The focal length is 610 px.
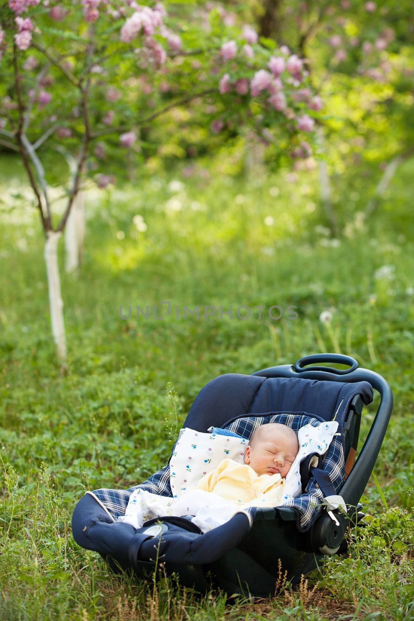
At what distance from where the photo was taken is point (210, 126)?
5258mm

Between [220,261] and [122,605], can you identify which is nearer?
[122,605]

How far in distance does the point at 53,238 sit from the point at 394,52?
635 cm

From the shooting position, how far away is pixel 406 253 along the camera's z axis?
7.38 metres

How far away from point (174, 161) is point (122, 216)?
7.80 m

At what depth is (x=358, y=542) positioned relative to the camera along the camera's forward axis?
8.95 ft

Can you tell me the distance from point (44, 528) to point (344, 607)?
4.61ft

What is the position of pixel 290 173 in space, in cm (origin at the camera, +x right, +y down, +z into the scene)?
(140, -228, 1009)

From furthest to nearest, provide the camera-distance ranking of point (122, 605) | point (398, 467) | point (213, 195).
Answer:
point (213, 195), point (398, 467), point (122, 605)

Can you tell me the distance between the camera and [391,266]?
6453 millimetres

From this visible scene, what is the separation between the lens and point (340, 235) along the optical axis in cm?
836

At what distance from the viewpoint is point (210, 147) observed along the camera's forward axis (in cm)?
782

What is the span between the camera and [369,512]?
3064mm

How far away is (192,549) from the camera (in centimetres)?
207

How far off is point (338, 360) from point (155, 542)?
1.42 m

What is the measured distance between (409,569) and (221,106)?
14.0ft

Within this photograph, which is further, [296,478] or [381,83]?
[381,83]

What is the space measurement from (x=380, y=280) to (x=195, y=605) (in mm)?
4218

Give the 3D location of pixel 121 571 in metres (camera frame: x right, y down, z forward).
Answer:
(-0.33, 1.02, 2.36)

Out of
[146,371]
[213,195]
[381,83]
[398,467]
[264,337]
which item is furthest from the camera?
[213,195]

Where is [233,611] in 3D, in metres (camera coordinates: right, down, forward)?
(0.10, 1.13, 2.27)

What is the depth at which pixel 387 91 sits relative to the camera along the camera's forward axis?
886cm

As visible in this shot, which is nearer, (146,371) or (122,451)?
(122,451)
